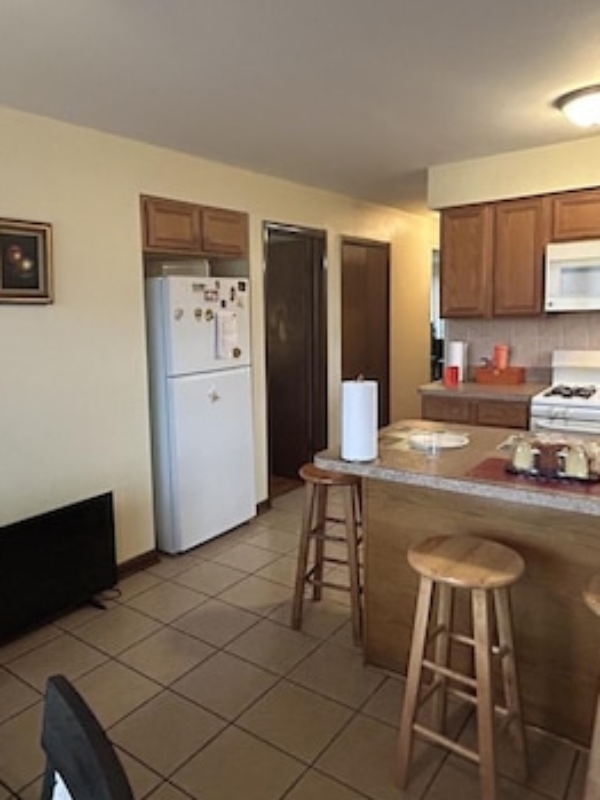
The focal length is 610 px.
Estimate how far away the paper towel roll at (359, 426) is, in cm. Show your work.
Endpoints: (360, 378), (359, 463)
True size: about 28.9 cm
Size in the image = sqrt((360 - 359)^2 + (463 - 378)^2) = 85 px
Depth = focal length * true size / size in the image = 610 * 28.9 / 85 = 207.4 cm
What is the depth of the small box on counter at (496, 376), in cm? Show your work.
Endpoints: (473, 374), (526, 375)
True size: about 34.9 cm
Size in the image = sqrt((526 - 473)^2 + (375 - 374)^2) = 53 px
Depth = focal length * true size / size in the image = 610 * 34.9 / 53 = 401.7 cm
